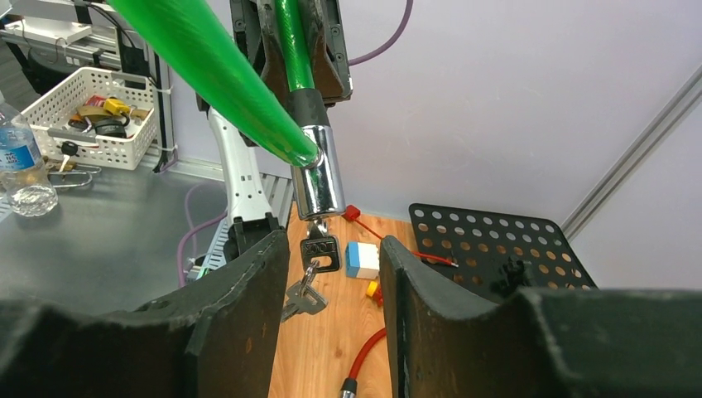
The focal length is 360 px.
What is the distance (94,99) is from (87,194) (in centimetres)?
34.5

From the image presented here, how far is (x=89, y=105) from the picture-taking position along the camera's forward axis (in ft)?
2.843

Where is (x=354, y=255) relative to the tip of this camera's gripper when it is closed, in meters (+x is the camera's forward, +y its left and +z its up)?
(0.540, -0.020, -0.096)

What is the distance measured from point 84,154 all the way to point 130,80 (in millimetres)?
295

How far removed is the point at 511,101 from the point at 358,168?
354mm

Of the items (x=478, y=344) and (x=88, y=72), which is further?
(x=88, y=72)

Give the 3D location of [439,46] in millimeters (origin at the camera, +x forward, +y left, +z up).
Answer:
(664, -174, 281)

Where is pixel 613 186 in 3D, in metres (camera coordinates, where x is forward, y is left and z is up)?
(0.823, -0.623, 0.025)

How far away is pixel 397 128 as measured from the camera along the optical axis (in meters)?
0.770

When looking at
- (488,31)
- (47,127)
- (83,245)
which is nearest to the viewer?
(83,245)

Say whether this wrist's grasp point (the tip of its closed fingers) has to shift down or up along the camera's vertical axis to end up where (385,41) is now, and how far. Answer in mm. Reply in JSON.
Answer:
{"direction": "up", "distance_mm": 306}

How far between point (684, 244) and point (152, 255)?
38.33 inches

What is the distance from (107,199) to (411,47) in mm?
654

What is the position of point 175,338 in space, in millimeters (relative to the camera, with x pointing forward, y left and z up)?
(54, 26, -22)

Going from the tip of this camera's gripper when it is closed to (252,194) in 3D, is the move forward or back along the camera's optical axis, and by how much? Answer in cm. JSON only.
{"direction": "forward", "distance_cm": 38.9}

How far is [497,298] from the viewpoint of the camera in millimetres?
679

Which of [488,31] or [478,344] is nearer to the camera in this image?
[478,344]

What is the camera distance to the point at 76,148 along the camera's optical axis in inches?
27.51

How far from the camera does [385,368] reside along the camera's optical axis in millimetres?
562

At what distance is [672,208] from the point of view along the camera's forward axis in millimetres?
694

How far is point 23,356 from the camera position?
0.033 metres

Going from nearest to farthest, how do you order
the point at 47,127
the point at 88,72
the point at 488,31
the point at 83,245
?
the point at 83,245 → the point at 488,31 → the point at 47,127 → the point at 88,72

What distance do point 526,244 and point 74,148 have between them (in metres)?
0.974

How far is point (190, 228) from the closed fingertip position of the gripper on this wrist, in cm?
61.1

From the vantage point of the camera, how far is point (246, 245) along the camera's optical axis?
50.6 centimetres

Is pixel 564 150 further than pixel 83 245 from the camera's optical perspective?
Yes

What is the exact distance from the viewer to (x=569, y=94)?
0.715 meters
